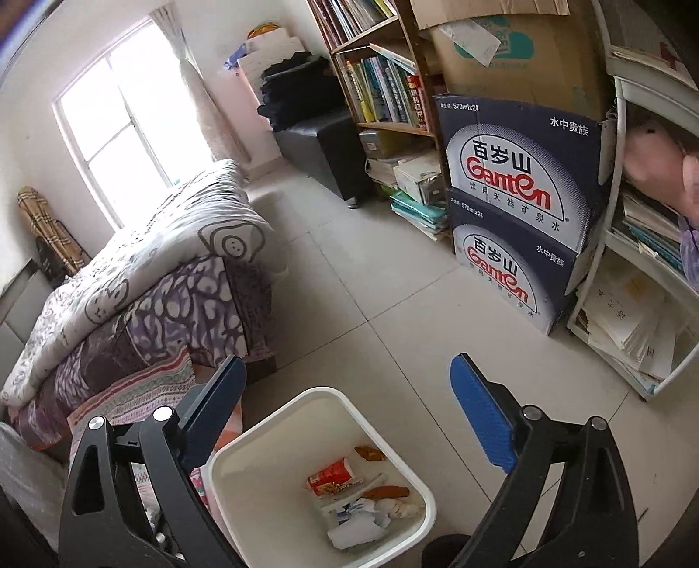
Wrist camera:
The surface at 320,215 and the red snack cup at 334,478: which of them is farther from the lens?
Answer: surface at 320,215
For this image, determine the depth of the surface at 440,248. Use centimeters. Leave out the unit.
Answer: 79.8
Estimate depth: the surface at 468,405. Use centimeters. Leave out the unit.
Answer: 9.0
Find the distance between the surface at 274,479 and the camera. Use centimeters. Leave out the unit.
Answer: 34.2
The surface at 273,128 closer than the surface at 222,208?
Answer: no
